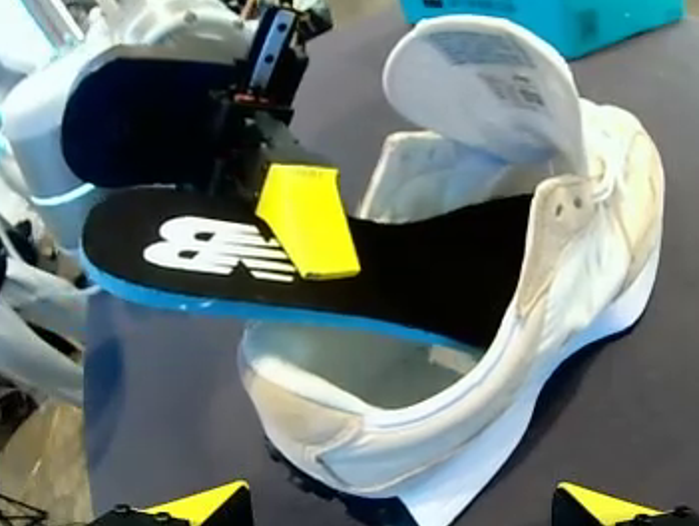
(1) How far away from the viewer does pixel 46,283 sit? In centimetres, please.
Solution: Around 135.4 centimetres.
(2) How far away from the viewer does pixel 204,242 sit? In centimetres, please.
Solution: Around 12.4 centimetres.
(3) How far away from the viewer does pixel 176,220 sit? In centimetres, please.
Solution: Around 12.8 centimetres.
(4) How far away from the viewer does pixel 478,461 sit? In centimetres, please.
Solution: Around 15.8 centimetres.
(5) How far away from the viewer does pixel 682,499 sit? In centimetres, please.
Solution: Around 12.3 centimetres.
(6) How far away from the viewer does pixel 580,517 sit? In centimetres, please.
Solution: Around 7.7 centimetres.
